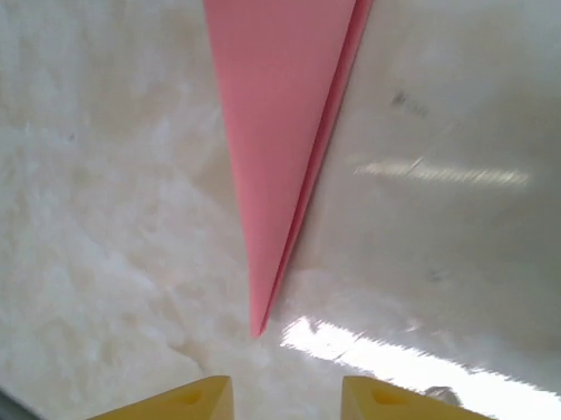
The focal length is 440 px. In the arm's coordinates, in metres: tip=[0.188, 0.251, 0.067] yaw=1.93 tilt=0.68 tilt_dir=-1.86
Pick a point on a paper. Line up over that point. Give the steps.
Paper: pixel (287, 19)
Where the gripper would land: (387, 327)
Error right in the image ≈ -0.037 m
Error up in the image ≈ 0.106 m
Image right, in the arm's axes = (cos(yaw), sin(yaw)) = (cos(1.93), sin(1.93)) = (-0.352, 0.936)
Image up, in the arm's axes = (-sin(yaw), cos(yaw)) = (-0.936, -0.352)
Move = error right × image right + error up × image up = -0.037 × (-0.352, 0.936) + 0.106 × (-0.936, -0.352) = (-0.086, -0.072) m
Goal = tip + move = (0.188, 0.251) + (-0.086, -0.072) = (0.102, 0.179) m
Length of the move = √((-0.086)² + (-0.072)²) = 0.112 m
Lined up to begin with (within 0.02 m)? 0.112 ≥ 0.02, so no
